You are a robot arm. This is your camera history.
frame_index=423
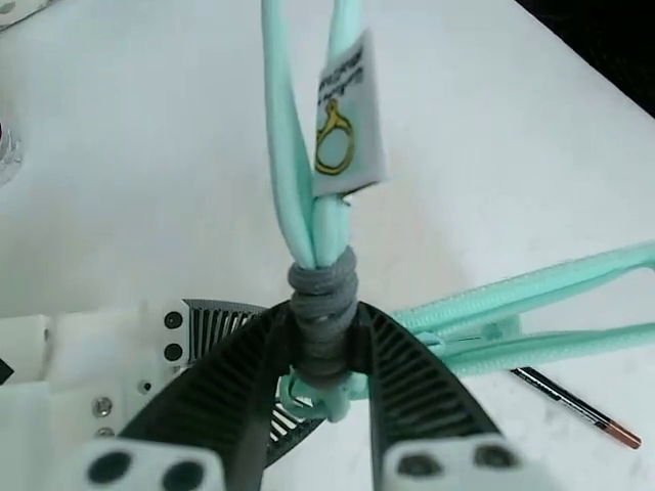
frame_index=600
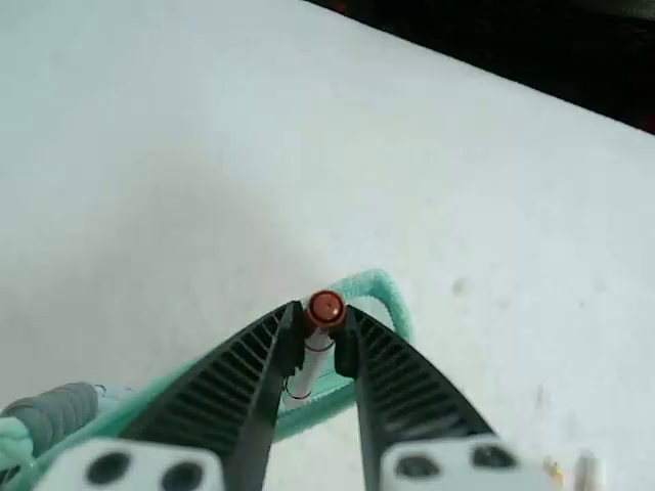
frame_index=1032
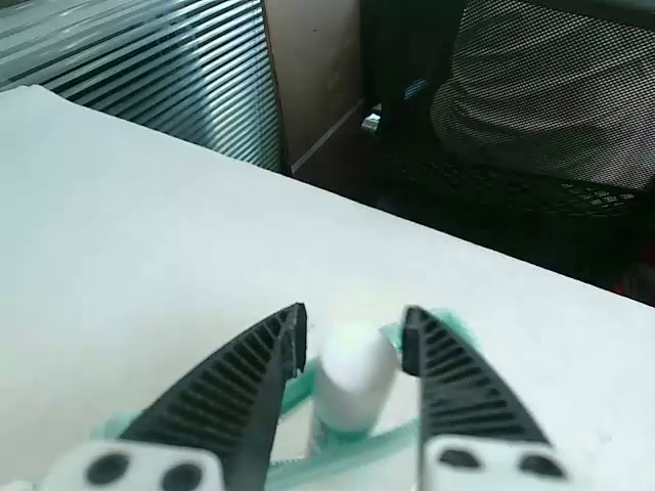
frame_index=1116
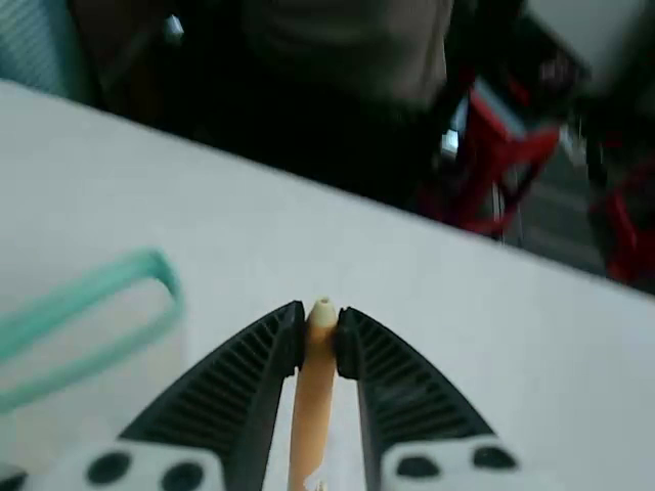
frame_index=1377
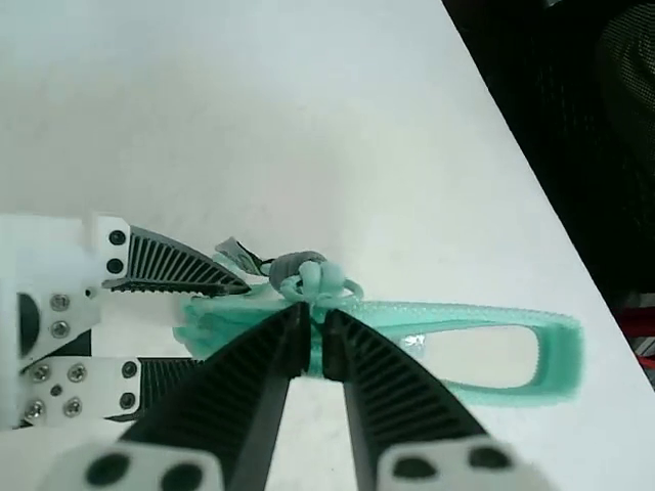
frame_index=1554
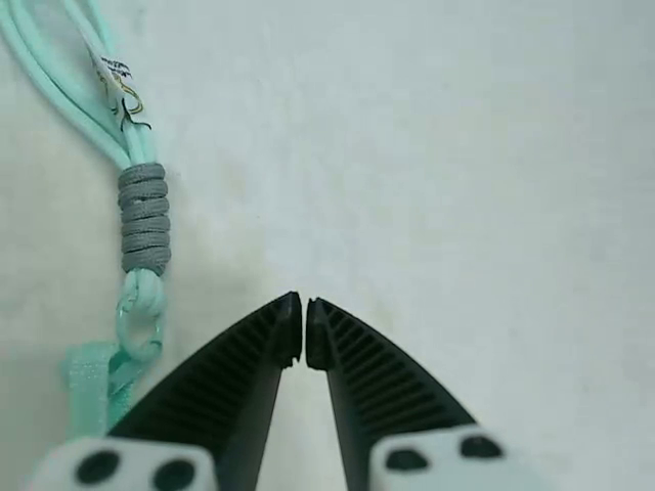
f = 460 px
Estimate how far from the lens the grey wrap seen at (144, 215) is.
I'd estimate 169 mm.
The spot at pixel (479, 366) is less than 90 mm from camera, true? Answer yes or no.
No
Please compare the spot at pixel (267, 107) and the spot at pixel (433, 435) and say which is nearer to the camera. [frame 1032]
Closer: the spot at pixel (433, 435)
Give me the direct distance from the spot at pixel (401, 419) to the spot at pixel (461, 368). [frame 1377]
Somewhere around 312 mm.
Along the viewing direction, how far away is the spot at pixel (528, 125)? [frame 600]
The spot at pixel (528, 125) sits about 392 mm away.
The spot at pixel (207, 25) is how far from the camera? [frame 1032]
Depth: 931 mm.
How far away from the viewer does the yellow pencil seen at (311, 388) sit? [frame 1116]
I'd estimate 144 mm.
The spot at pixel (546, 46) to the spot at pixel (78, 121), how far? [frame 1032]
Somewhere around 614 mm.
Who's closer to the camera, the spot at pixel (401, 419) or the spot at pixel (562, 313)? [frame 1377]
It looks like the spot at pixel (401, 419) is nearer.
